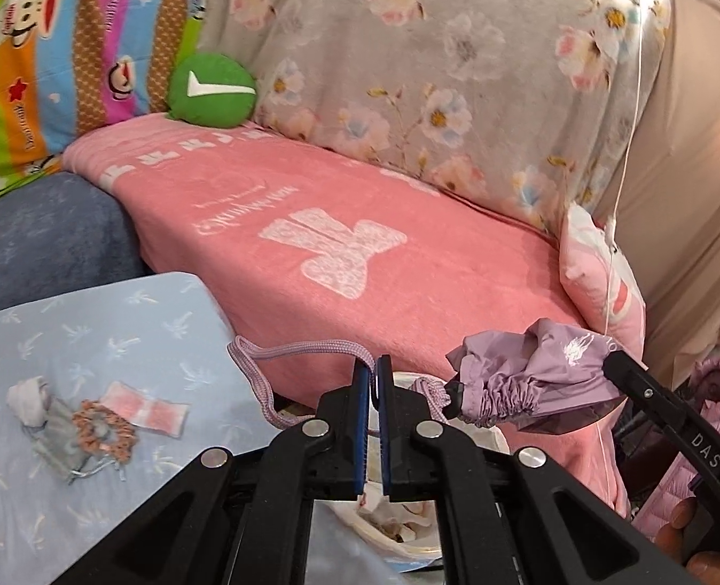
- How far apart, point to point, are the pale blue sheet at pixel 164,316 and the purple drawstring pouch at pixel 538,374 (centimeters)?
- ~45.6 centimeters
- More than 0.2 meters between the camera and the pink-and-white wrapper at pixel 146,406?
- Yes.
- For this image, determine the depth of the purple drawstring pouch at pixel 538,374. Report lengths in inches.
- About 5.6 inches from the camera.
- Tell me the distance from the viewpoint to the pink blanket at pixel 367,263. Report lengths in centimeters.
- Roughly 57.6 centimeters.
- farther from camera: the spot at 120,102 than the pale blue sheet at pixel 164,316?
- Yes.
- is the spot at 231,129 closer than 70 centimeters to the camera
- No.
